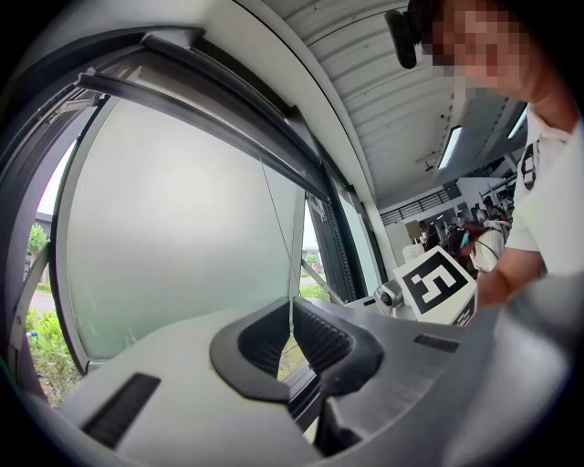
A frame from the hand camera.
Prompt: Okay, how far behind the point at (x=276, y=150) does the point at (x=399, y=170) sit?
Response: ~1.861 m.

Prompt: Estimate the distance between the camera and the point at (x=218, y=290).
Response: ~0.372 m.

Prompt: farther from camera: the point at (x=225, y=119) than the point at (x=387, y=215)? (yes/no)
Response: No.

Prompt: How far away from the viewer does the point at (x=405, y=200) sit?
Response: ~3.595 m.

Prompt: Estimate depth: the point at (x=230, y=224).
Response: ~0.419 m.

